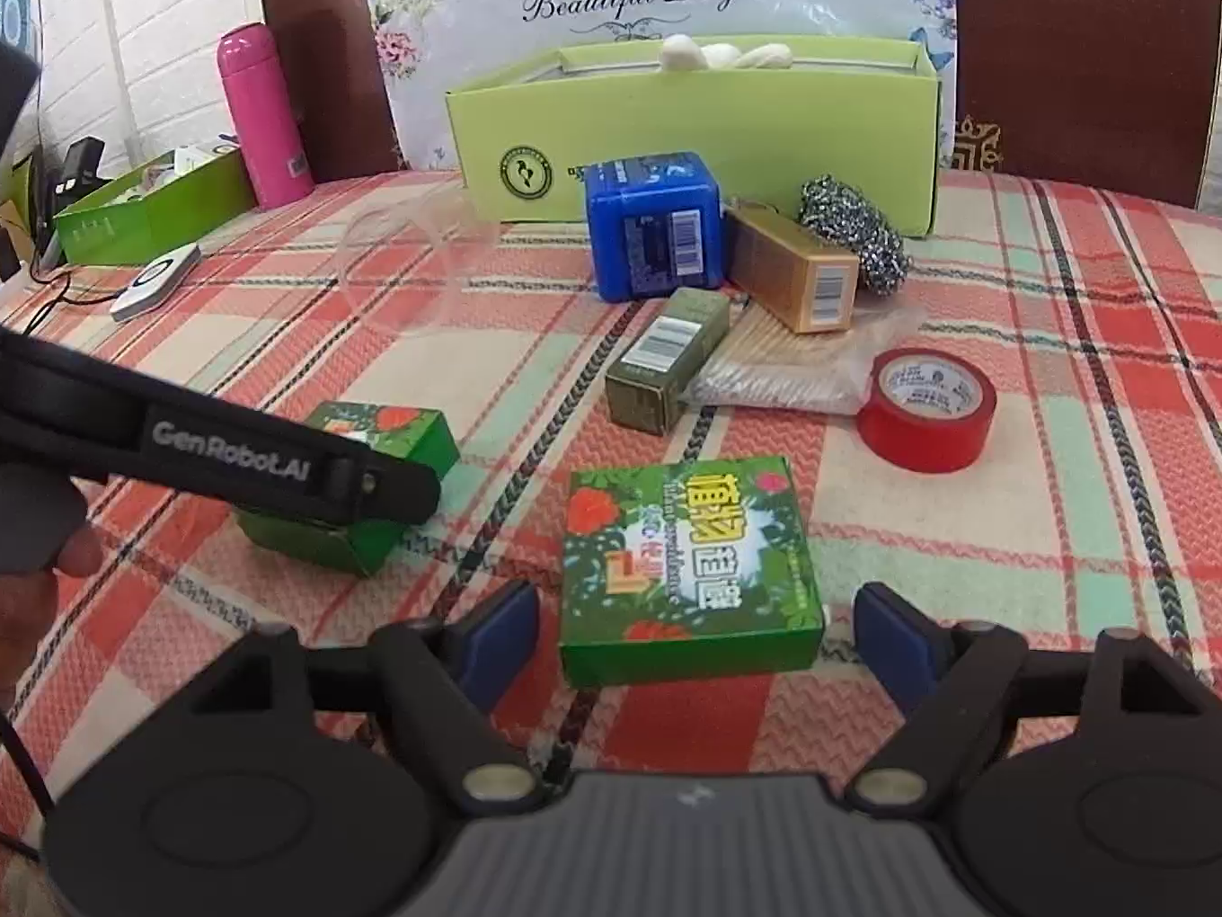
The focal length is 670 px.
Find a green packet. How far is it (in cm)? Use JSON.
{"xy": [689, 574], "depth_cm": 14.7}
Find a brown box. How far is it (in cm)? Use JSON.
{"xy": [799, 274], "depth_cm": 25.1}
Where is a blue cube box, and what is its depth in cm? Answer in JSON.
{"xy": [654, 209], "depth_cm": 27.8}
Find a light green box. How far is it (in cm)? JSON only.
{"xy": [854, 111], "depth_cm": 30.1}
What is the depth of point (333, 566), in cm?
18.7
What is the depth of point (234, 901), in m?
0.033
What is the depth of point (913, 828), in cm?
5.0
